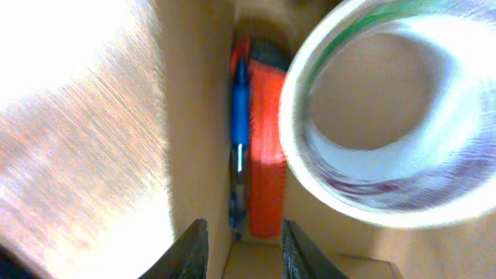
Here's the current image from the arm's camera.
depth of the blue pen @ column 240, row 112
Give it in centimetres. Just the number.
16.0
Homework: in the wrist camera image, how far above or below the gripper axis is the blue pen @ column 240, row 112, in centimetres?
2.0 up
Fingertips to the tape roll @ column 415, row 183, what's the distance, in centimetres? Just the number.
8.7
